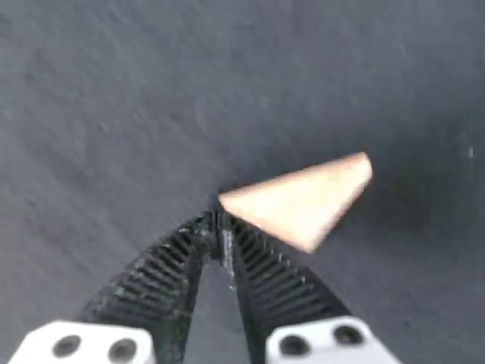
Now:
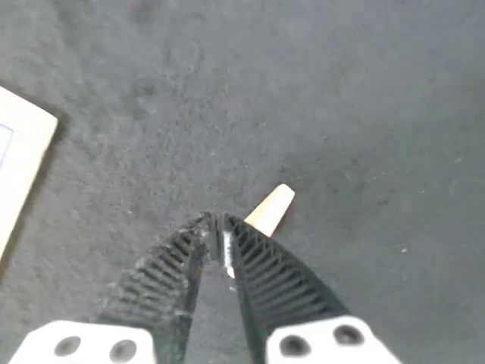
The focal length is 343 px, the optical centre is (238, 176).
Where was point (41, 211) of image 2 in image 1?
out of view
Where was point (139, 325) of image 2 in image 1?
on the gripper
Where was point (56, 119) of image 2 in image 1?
out of view
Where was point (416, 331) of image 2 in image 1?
out of view
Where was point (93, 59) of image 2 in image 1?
out of view
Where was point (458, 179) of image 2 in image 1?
out of view
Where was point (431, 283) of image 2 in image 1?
out of view
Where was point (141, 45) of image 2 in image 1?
out of view
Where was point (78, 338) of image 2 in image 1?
on the gripper
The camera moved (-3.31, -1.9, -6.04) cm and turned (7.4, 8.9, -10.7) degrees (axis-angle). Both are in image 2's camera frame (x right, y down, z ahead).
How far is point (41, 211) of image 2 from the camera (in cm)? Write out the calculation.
Match in image 1: out of view, so can't triangulate
Depth ≈ 16.2 cm
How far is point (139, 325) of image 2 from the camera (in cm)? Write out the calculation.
Match in image 1: it moves with the camera, so can't triangulate
Depth ≈ 8.0 cm
